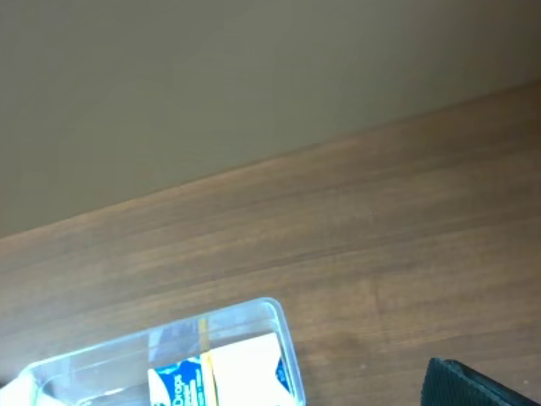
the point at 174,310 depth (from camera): 62 centimetres.
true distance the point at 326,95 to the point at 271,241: 25 centimetres.
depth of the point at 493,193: 63 centimetres.
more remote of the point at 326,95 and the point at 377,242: The point at 326,95.
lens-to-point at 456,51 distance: 70 centimetres.
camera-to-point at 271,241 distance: 66 centimetres.
